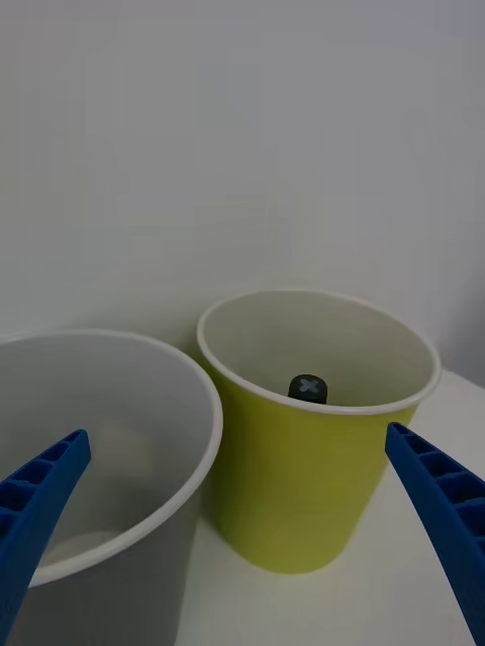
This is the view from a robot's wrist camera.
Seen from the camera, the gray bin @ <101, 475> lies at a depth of 0.354 m.
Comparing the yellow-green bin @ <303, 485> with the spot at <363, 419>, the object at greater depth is the yellow-green bin @ <303, 485>.
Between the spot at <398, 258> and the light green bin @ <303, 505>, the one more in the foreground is the light green bin @ <303, 505>.
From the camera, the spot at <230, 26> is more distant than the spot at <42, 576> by 0.150 m.
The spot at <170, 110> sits 0.304 m from the camera.
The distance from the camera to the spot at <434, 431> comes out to 0.589 m.
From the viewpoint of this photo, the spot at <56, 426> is 0.329 m away.
